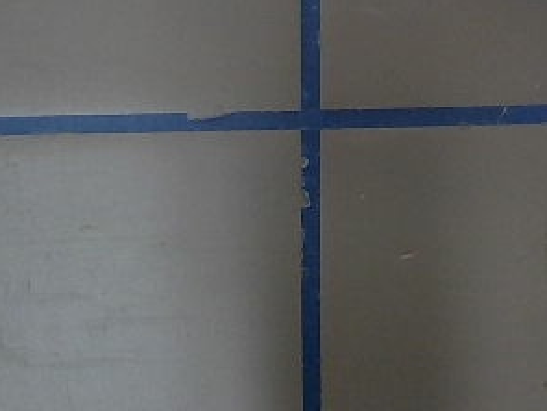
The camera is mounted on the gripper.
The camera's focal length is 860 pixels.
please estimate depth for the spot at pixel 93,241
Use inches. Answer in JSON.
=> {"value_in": 17.7}
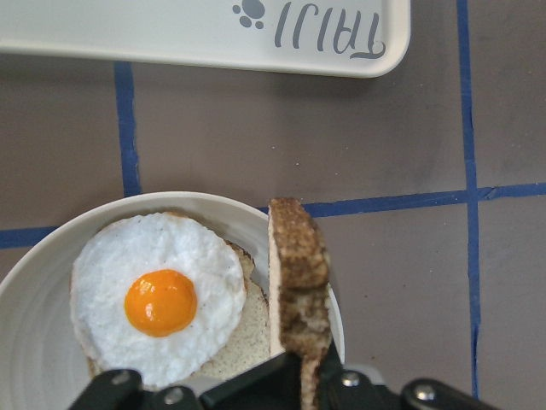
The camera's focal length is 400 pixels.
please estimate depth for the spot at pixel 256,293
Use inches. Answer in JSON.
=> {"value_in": 9.5}
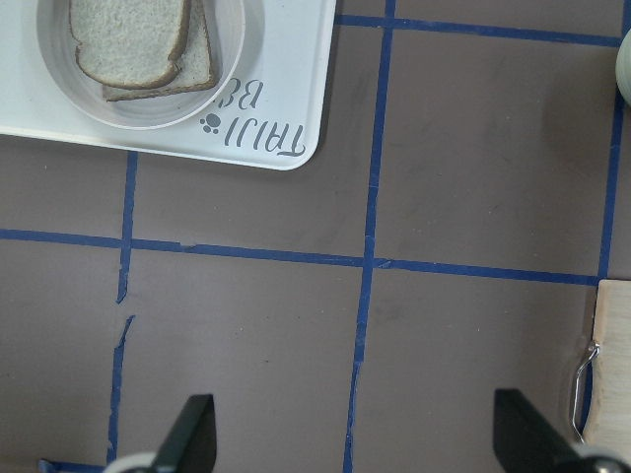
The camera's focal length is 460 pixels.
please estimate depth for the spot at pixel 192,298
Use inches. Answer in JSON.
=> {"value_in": 18.2}
